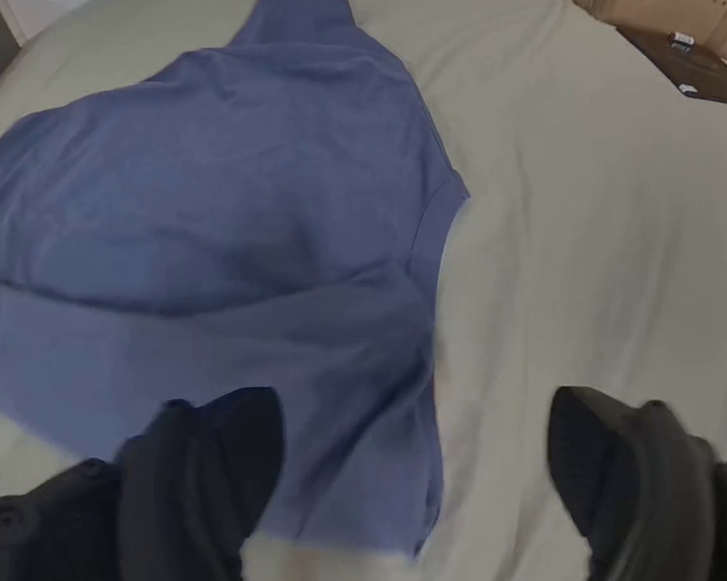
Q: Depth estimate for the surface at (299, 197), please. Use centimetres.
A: 22.2
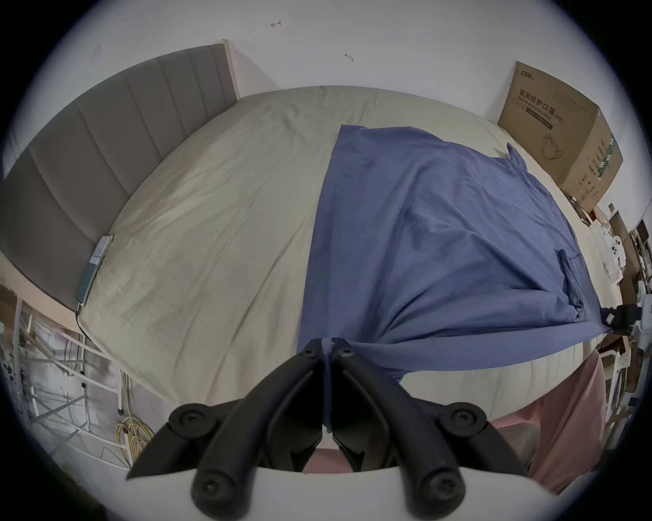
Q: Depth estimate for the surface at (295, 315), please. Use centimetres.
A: 16.4
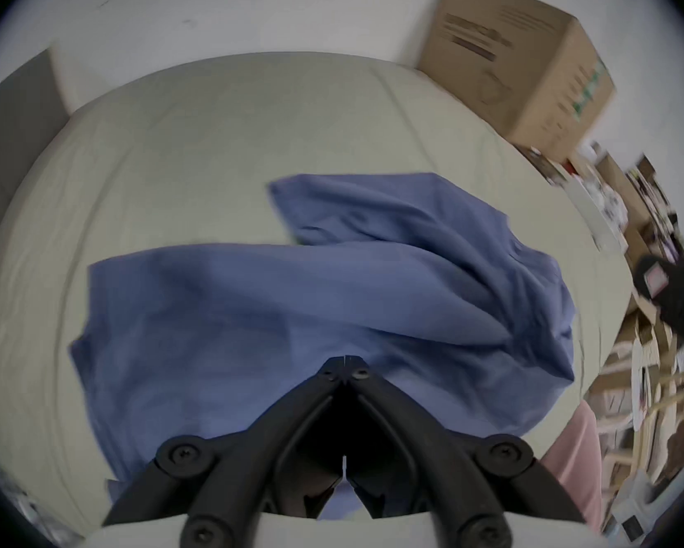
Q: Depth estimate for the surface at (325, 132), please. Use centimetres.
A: 30.5
